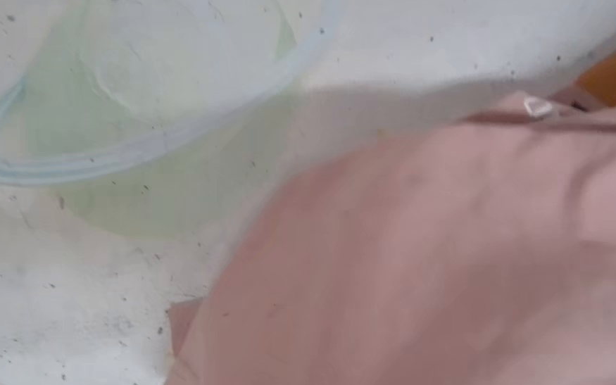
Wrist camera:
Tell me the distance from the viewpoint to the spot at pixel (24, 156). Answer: 32.0 cm.
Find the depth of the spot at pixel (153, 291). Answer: 29.1 cm.
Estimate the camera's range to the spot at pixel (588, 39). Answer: 32.7 cm.
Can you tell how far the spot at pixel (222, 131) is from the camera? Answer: 31.9 cm.
